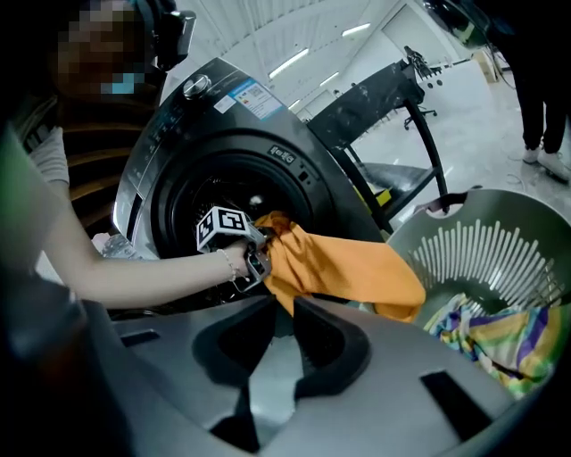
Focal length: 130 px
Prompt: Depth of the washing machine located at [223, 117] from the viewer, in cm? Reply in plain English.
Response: The depth of the washing machine located at [223, 117] is 21.1cm.

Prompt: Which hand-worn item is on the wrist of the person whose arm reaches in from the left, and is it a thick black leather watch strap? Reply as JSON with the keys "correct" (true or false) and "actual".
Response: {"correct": false, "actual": "a thin bracelet"}

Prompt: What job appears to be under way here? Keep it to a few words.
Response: Moving laundry at a washing machine

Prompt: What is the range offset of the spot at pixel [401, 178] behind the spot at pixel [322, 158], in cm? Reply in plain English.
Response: The spot at pixel [401, 178] is farther from the camera than the spot at pixel [322, 158] by 29.9cm.

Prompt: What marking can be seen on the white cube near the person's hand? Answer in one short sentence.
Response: It has black-and-white square marker patterns on its faces.

